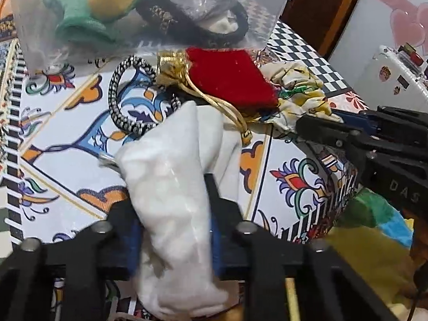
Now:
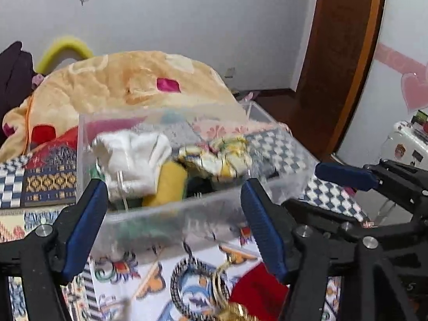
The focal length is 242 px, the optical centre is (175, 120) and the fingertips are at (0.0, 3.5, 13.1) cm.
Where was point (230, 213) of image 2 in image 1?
[187, 28]
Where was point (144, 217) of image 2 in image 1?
out of view
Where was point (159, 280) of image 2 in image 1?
[95, 91]
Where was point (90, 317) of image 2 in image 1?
[7, 133]
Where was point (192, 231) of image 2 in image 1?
[143, 48]
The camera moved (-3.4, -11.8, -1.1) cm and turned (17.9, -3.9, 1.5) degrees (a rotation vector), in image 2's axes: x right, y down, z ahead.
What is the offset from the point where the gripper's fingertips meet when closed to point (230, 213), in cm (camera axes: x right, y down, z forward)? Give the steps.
In image 1: (187, 28)
Lens distortion: too large to triangulate
Depth ≈ 22.6 cm
Right of the camera ≈ 5.5 cm
Down from the camera ≈ 9.3 cm
From the fingertips = (right, down, depth) − fingertips = (5.5, 9.3, 22.6) − (0.0, 3.5, 13.1) = (5.5, 5.8, 9.5) cm
Is that point where the fingertips would close? no
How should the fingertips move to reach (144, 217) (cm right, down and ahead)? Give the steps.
In image 1: out of view, so can't triangulate
Depth ≈ 18.2 cm
Right of the camera ≈ -2.5 cm
Down from the camera ≈ 7.7 cm
From the fingertips = (right, down, depth) − fingertips = (-2.5, 7.7, 18.2) − (0.0, 3.5, 13.1) = (-2.5, 4.2, 5.1) cm
Is that point where the fingertips would close? no
